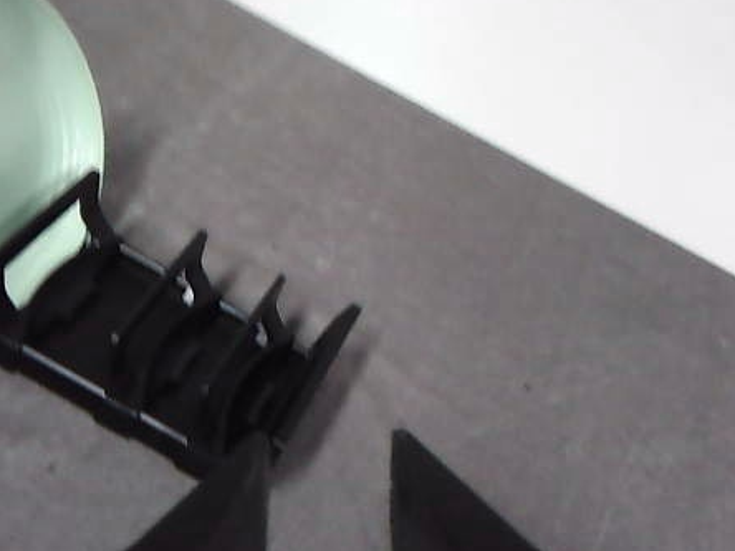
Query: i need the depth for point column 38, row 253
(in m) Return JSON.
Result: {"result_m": 0.466}
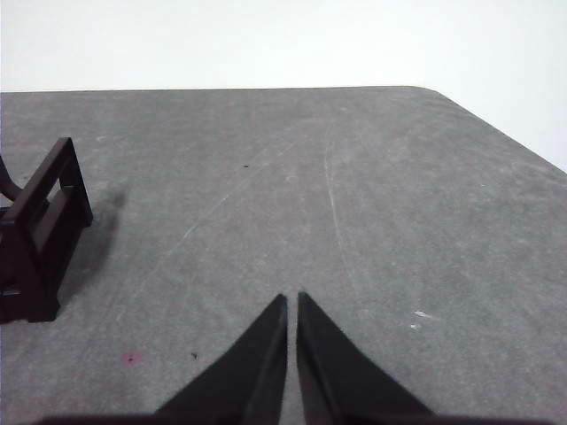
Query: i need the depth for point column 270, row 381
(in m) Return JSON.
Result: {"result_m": 0.086}
